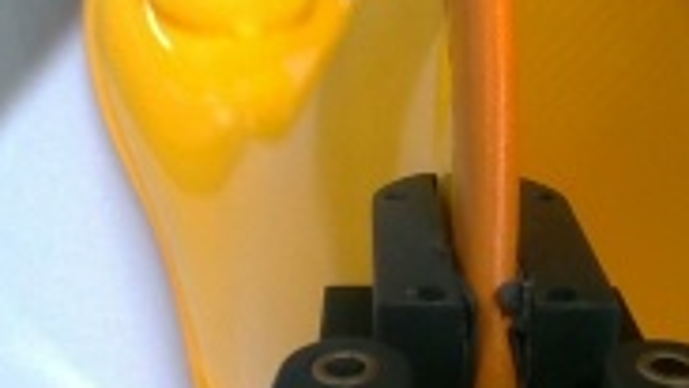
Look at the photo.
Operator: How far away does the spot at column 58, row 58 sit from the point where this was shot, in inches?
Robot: 10.5 in
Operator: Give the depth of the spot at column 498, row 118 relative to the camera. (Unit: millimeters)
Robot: 97 mm
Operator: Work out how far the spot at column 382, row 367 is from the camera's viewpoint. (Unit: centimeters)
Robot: 7.7 cm
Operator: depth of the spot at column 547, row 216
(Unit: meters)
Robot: 0.102 m
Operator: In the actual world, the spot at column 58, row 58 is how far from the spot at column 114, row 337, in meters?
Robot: 0.089 m
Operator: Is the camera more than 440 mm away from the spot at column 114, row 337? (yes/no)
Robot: no
